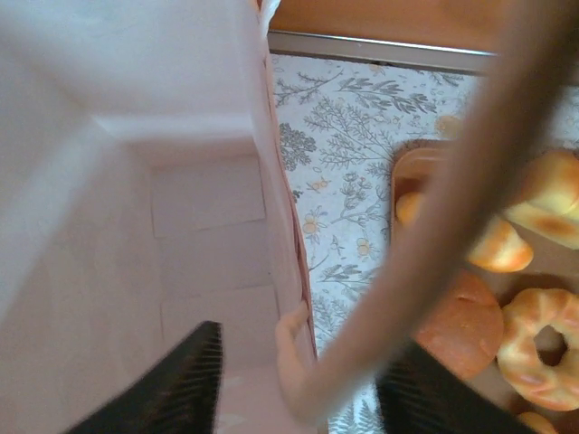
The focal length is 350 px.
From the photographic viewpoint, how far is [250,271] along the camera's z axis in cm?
33.4

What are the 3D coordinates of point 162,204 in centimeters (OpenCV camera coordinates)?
(-12.3, -1.1, 33.9)

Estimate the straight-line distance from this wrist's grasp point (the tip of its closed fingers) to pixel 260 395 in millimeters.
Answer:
246

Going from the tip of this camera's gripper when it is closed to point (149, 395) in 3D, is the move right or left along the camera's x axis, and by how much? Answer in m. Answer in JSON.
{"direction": "left", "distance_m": 0.025}

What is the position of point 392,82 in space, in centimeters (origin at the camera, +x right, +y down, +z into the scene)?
(11.2, -14.6, 38.6)

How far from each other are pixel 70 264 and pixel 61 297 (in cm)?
2.1

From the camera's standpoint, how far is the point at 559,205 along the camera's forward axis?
11.44 inches

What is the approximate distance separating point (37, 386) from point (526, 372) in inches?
14.11

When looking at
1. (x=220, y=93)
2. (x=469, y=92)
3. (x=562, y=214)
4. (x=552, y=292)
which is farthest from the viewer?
(x=469, y=92)

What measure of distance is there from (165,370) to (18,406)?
15.9cm

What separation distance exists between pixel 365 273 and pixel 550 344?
0.602 ft

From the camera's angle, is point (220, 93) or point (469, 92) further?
point (469, 92)

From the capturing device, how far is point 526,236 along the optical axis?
0.347 m

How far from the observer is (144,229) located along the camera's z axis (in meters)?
0.312

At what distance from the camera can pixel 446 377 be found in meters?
0.062

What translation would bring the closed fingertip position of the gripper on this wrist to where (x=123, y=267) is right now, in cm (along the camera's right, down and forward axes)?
(-13.0, 0.6, 17.5)

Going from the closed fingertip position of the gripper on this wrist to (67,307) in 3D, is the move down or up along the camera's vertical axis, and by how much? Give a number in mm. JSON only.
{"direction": "down", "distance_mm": 21}

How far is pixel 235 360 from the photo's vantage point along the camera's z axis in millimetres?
315

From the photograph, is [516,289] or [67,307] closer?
[67,307]

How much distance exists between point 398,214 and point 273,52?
0.225m

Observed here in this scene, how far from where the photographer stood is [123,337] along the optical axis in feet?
0.828

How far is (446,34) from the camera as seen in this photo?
0.396m

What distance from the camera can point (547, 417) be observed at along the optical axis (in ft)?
1.041

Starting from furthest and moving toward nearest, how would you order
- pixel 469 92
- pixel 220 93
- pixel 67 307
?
1. pixel 469 92
2. pixel 220 93
3. pixel 67 307

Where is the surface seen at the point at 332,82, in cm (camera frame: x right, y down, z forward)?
(4.6, -14.5, 38.4)

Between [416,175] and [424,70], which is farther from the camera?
[424,70]

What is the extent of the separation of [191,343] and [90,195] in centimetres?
20.5
